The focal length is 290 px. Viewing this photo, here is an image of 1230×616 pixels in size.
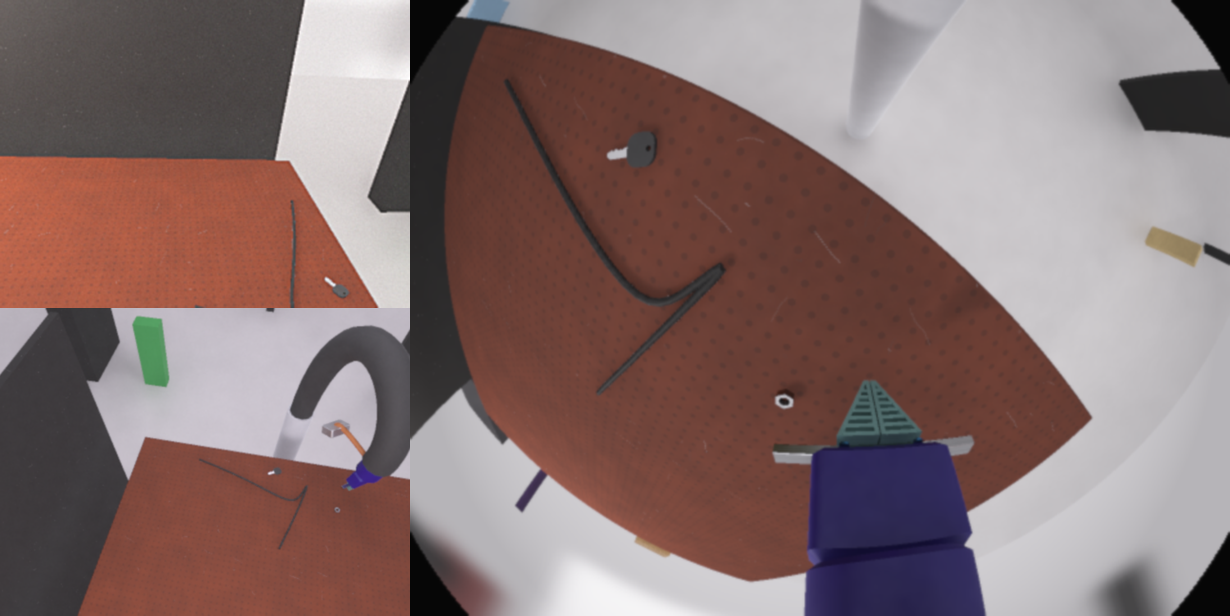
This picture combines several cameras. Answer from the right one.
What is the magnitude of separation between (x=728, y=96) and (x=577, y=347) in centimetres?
98.8

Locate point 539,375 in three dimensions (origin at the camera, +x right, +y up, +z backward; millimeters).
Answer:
(-367, -88, -246)

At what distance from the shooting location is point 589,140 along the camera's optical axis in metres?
0.14

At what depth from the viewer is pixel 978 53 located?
2.150 feet

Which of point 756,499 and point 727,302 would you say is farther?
point 756,499

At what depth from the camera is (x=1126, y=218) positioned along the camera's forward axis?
2.667ft

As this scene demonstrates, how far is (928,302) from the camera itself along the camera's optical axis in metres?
0.17

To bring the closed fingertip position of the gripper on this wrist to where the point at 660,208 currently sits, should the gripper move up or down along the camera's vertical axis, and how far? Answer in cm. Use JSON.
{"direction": "up", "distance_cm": 11.0}

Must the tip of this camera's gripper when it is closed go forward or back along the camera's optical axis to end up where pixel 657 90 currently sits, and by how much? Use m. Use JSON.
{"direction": "back", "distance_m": 0.042}

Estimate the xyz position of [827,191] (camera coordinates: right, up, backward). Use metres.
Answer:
(0.004, 0.064, -0.150)

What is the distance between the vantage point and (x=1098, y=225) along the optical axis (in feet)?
2.82

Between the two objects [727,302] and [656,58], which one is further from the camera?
[656,58]

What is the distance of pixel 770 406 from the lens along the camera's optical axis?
21.8 cm

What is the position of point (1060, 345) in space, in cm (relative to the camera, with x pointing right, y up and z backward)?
(124.4, -18.8, -112.4)

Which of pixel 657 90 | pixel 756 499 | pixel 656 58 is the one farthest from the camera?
pixel 656 58

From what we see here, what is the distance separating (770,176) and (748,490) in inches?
12.55

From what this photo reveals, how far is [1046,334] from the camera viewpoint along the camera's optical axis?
1.11m

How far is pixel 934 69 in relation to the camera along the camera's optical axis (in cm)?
71.4

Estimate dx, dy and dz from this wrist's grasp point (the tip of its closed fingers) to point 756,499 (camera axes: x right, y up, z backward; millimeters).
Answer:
(-105, -180, -123)

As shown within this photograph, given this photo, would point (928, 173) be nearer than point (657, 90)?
No

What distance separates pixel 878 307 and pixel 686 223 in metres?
0.13

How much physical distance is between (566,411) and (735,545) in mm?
374

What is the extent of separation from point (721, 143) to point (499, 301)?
1.206 feet

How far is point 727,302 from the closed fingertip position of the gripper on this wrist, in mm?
104

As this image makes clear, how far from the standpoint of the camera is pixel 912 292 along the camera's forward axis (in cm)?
17.1

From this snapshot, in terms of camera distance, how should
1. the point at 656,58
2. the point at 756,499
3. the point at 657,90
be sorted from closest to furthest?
the point at 657,90, the point at 756,499, the point at 656,58

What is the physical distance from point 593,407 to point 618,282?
0.19 metres
